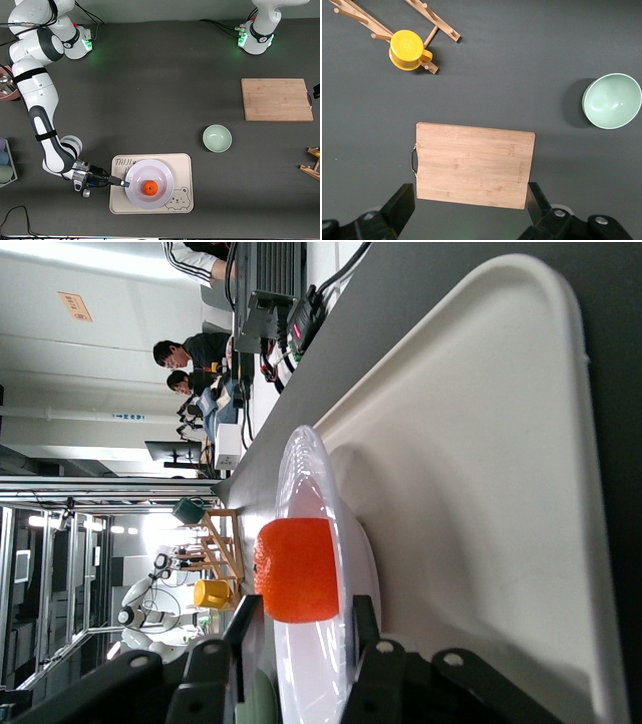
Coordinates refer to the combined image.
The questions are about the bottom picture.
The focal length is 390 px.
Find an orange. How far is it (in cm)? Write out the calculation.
Pixel: (296, 569)
Edge pixels: (293, 517), (298, 622)
Size in pixels = √((298 - 293)² + (622 - 517)²) = 105 px
True size ≈ 5.8 cm
Distance = focal length × true size / size in pixels = 390 × 5.8 / 105 = 21.5 cm
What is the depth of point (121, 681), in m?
0.10
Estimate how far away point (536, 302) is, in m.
0.12
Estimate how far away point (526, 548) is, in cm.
12.2
